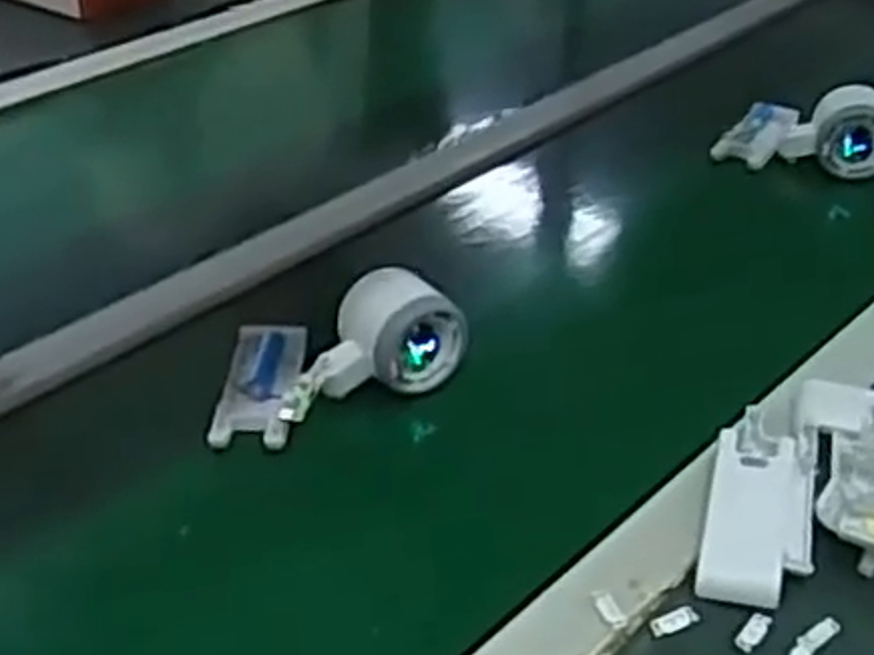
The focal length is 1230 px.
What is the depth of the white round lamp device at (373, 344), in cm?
67.8
